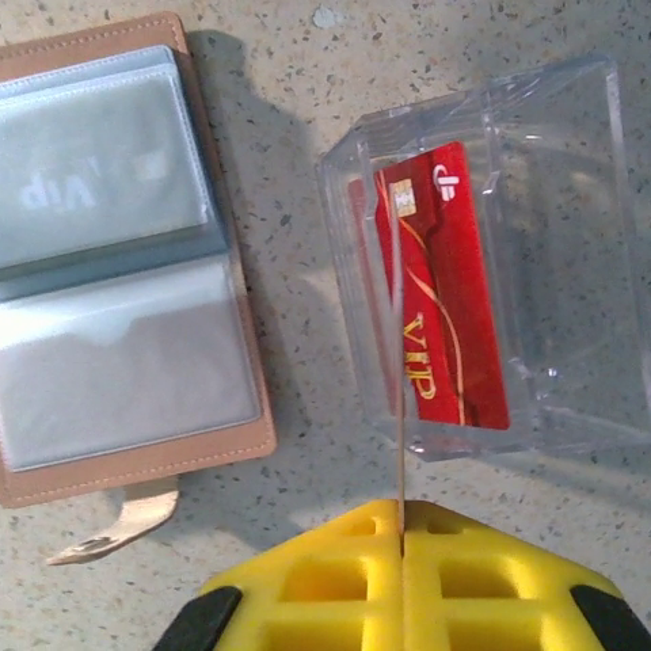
Prompt: Pretend the robot grabs the red credit card and brings it to the tan card holder at column 92, row 366. Does the gripper carry it left or right in the frame?
Response: left

Prompt: Moving the gripper 0.03 metres ahead, are its fingertips left short of the red credit card? (yes/no)
Response: Yes.

